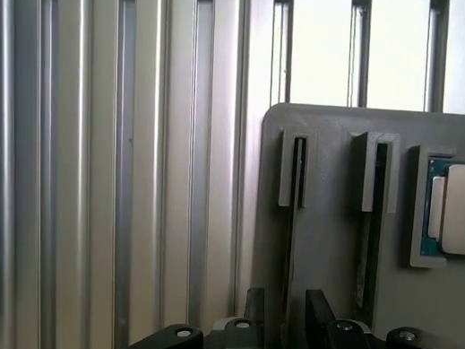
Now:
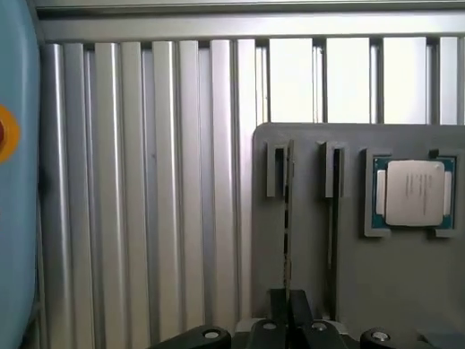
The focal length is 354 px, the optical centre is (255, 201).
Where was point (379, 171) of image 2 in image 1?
[435, 178]
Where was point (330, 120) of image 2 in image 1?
[369, 104]
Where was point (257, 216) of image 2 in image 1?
[264, 229]
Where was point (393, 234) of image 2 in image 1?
[449, 264]
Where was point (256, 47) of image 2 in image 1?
[276, 0]
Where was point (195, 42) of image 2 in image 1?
out of view
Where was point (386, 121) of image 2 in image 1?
[445, 110]
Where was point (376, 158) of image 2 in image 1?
[433, 159]
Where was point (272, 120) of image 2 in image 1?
[292, 100]
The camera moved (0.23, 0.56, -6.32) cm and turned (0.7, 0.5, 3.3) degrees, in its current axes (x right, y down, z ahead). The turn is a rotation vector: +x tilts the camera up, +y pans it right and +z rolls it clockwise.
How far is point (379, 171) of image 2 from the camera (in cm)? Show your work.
In image 1: (435, 178)
Lens distortion: small
With the camera's turn undone = (435, 178) rotated by (-0.7, -0.5, -3.3) degrees = (429, 172)
Disparity in x = 429 - 379 = 50 px
Pixels from centre = 429 - 255 = 174 px
Depth = (focal length × move right - pixels from centre × move ahead) / disparity = (354 × 0.23 - 174 × (-6.32)) / 50 = (81.42 - (-1099.68)) / 50 = 1181.1 / 50 = 23.6 cm
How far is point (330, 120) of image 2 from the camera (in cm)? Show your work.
In image 1: (369, 104)
Lens distortion: small
With the camera's turn undone = (369, 104) rotated by (-0.7, -0.5, -3.3) degrees = (360, 103)
Disparity in x = 360 - 330 = 30 px
Pixels from centre = 360 - 255 = 105 px
Depth = (focal length × move right - pixels from centre × move ahead) / disparity = (354 × 0.23 - 105 × (-6.32)) / 30 = (81.42 - (-663.6)) / 30 = 745.02 / 30 = 24.8 cm
